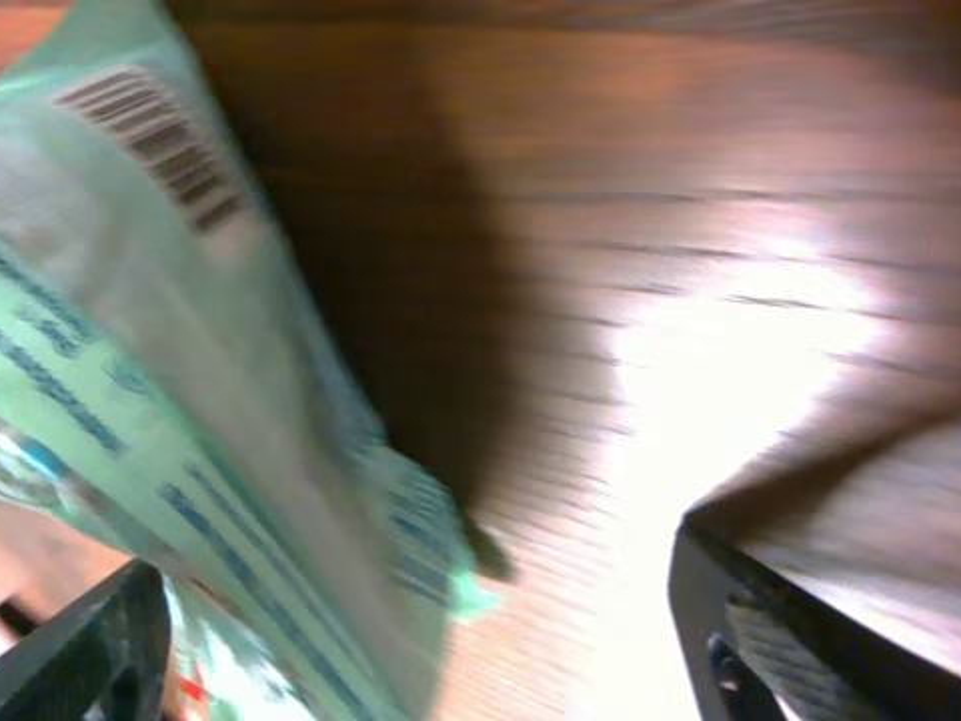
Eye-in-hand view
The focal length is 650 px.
Q1. Align with the mint-green plastic wipes pack at x=41, y=323: left or right?
A1. Left.

Q2. camera to the mint-green plastic wipes pack at x=41, y=323 distance pls
A2. About 7.4 cm.

Q3. Looking at the wrist camera feed, what's the up/down separation between the mint-green plastic wipes pack at x=41, y=323 and the gripper's pointing line?
A3. Up 4.4 cm.

